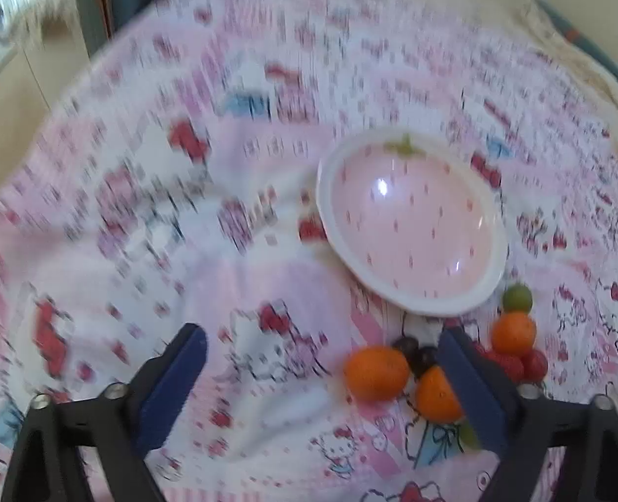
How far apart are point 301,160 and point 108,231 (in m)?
0.180

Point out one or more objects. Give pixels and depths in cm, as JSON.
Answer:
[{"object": "orange", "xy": [376, 372], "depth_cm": 17.7}]

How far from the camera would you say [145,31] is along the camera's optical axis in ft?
0.840

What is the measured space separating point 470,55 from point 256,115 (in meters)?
0.471

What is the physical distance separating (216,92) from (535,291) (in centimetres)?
39.2

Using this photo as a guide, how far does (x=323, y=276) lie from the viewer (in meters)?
0.221

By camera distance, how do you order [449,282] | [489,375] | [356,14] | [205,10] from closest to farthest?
[489,375] < [449,282] < [205,10] < [356,14]

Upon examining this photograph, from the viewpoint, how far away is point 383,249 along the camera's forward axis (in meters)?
0.257

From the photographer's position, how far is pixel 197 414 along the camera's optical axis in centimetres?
16.7

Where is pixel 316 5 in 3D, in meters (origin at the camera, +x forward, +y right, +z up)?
(0.430, 0.008, 0.460)

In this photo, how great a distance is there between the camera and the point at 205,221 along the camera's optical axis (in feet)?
0.770

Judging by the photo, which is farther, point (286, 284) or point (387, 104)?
point (387, 104)

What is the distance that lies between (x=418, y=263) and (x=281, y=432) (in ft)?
0.593

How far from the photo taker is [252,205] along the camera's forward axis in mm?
250

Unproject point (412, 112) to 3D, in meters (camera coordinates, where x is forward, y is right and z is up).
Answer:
(0.325, 0.124, 0.168)

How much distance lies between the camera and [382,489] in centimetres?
14.7

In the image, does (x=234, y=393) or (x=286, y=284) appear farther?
(x=286, y=284)

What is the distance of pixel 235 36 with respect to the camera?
0.319 meters
